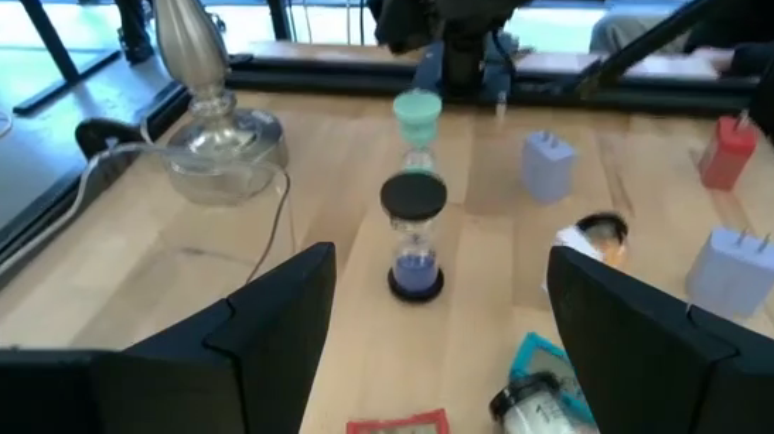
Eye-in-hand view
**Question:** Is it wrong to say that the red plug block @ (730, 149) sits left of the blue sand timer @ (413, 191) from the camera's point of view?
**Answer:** yes

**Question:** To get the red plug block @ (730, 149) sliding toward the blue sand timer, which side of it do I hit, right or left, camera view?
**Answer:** right

